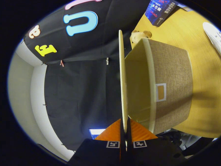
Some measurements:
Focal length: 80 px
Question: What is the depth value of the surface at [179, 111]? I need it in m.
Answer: 0.142 m

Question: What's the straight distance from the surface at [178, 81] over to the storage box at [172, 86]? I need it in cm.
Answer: 2.6 cm

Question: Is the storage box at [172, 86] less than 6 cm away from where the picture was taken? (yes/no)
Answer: no

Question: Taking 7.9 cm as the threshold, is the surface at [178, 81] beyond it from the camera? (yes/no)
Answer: yes

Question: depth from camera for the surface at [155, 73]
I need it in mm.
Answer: 130 mm

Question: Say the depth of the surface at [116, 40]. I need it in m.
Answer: 0.814 m

